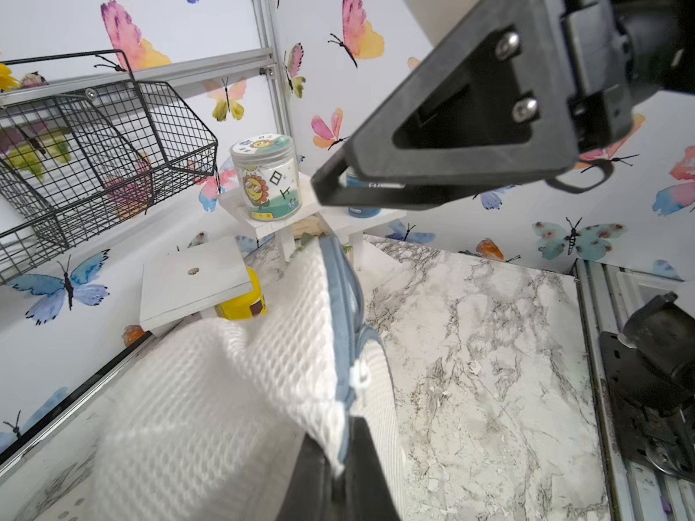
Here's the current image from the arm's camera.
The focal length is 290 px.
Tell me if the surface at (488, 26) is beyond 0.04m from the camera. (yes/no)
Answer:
yes
